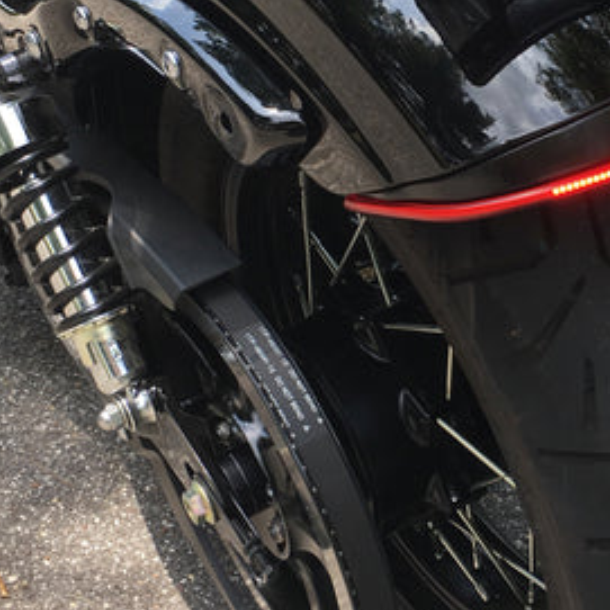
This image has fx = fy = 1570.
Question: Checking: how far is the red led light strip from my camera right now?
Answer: 0.811 m

